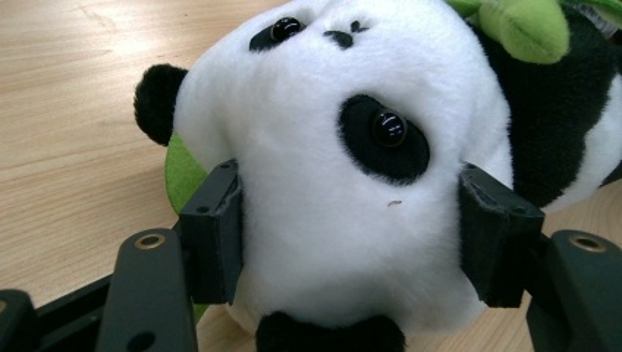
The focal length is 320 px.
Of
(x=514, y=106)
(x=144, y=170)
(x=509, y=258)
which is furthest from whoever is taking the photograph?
(x=144, y=170)

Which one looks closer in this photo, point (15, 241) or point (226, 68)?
point (226, 68)

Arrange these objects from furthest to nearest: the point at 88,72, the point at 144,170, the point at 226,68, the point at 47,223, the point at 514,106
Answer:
1. the point at 88,72
2. the point at 144,170
3. the point at 47,223
4. the point at 514,106
5. the point at 226,68

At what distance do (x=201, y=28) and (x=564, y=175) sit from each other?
238 mm

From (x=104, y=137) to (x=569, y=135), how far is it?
0.203 meters

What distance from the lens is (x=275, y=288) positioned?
0.269ft

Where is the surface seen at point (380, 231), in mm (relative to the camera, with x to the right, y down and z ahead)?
(17, 13, 77)

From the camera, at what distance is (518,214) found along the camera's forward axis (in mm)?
66

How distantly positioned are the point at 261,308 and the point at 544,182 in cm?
10.1

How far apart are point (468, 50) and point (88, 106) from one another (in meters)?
0.184

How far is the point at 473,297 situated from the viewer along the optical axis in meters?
0.087

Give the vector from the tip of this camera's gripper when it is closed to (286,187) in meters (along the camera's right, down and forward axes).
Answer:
(-0.016, -0.005, -0.034)

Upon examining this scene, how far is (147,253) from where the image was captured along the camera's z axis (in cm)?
6.5

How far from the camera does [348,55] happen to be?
0.088 meters

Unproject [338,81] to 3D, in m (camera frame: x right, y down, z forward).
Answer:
(0.007, -0.026, 0.088)

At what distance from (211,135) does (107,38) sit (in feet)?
0.545

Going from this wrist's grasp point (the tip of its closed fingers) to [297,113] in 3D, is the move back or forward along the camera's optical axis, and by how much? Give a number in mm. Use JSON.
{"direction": "back", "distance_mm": 27}

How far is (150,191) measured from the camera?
152 mm

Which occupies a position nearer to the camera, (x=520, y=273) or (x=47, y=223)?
(x=520, y=273)

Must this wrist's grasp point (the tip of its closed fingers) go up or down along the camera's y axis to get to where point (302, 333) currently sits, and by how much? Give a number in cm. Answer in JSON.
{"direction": "down", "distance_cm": 3.1}

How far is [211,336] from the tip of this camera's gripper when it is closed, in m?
0.075

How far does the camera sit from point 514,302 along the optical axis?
0.072m

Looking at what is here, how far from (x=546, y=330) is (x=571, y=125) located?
0.263ft

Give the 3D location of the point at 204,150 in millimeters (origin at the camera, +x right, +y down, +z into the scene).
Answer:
(-34, -8, 101)

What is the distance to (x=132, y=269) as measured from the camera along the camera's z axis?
6.0cm

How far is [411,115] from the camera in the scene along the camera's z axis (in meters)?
0.081
